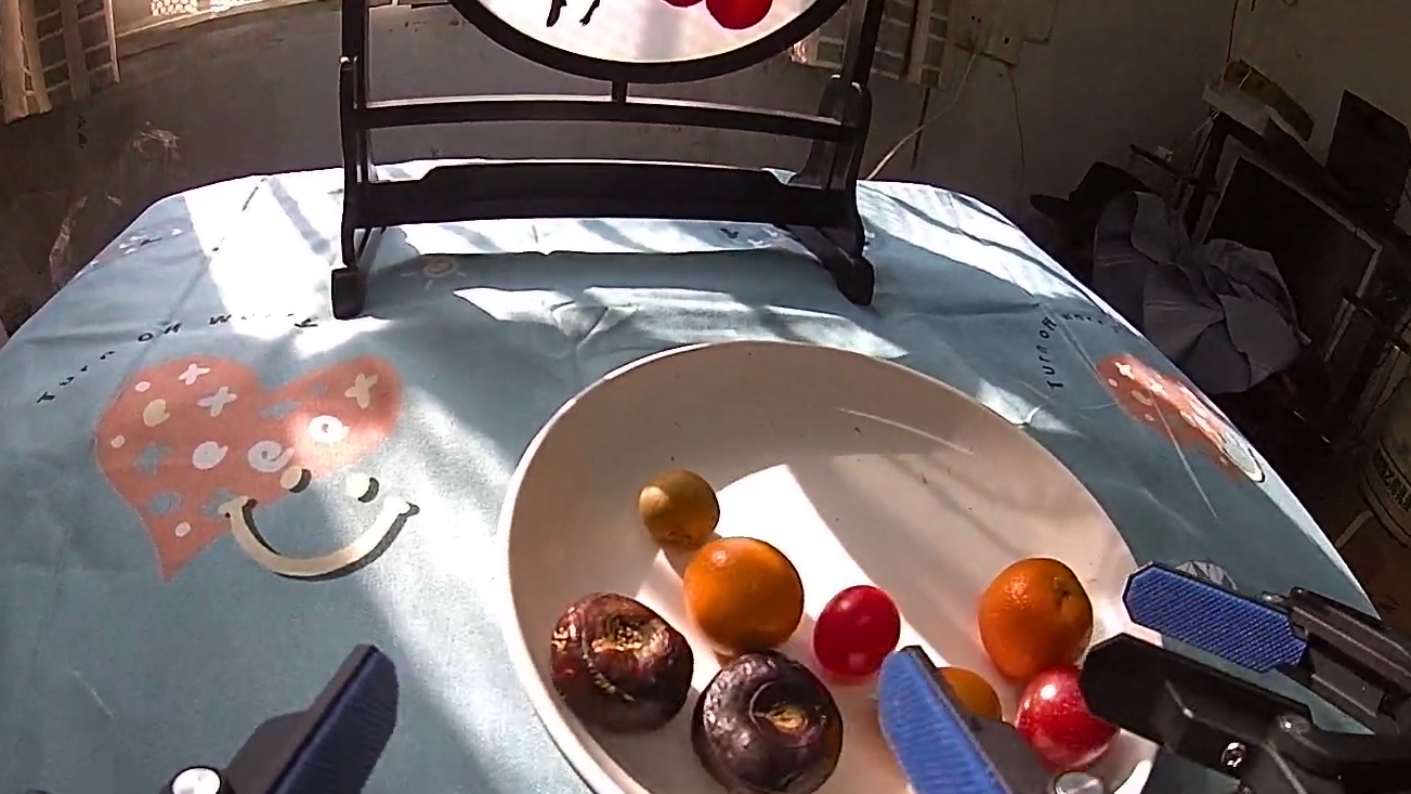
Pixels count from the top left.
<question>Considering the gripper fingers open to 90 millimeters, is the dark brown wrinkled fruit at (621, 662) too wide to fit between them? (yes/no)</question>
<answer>No</answer>
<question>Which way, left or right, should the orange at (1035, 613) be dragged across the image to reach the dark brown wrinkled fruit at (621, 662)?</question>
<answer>Left</answer>
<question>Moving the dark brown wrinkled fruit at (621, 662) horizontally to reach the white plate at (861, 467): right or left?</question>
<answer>Right</answer>
